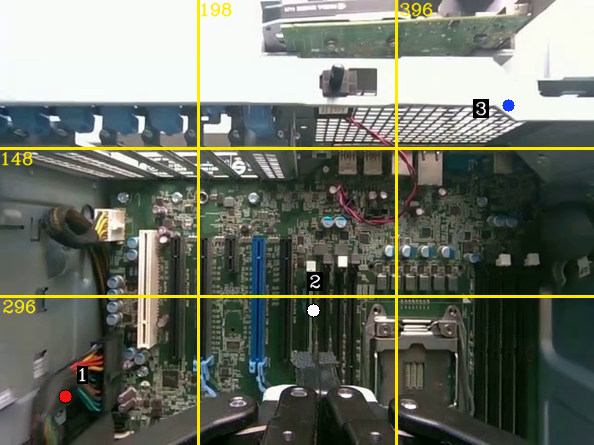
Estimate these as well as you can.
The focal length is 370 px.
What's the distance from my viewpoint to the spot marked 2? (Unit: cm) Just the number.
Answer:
27.3
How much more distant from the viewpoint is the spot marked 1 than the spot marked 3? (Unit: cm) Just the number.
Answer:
10.4
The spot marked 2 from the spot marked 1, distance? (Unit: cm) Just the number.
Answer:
17.5
